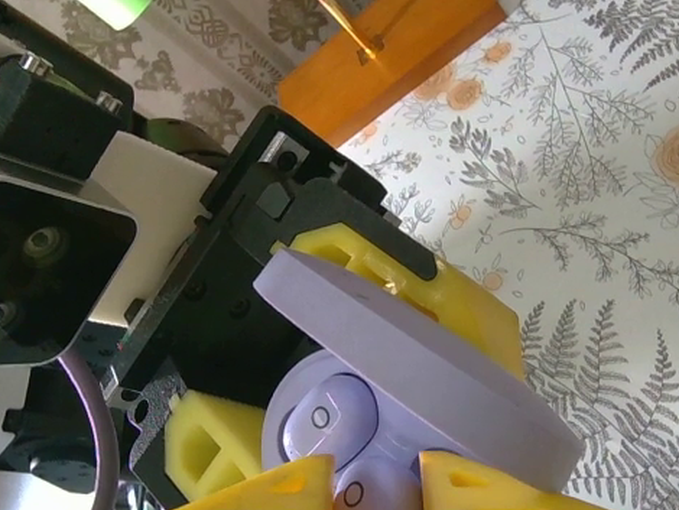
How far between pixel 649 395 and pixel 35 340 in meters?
0.257

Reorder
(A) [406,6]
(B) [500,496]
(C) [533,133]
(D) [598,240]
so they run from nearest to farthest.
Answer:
(B) [500,496] → (D) [598,240] → (C) [533,133] → (A) [406,6]

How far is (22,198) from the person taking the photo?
102mm

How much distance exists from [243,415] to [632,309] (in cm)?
22.5

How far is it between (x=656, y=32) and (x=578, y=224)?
0.441 ft

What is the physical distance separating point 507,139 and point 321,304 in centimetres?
32.7

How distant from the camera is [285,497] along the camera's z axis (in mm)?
75

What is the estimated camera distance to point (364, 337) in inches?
3.21

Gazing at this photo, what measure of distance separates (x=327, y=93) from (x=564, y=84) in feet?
0.723

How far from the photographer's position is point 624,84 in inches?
13.28

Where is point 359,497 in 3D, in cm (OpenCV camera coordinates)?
(0.3, 3.8, 8.6)

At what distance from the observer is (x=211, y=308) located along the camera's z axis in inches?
6.00

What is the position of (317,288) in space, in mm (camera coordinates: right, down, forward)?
(-3, 5, 87)

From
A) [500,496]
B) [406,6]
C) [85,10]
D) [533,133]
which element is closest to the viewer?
[500,496]

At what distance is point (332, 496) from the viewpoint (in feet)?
0.272

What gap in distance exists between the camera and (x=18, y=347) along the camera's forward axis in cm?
11.4

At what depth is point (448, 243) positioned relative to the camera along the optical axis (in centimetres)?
37.5

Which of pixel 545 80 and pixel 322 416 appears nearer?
pixel 322 416

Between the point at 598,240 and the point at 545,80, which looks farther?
the point at 545,80

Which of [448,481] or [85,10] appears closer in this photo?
[448,481]

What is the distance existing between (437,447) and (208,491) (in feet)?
0.194

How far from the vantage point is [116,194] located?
0.143 meters

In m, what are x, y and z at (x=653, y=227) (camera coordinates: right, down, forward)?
(0.167, -0.015, 0.290)
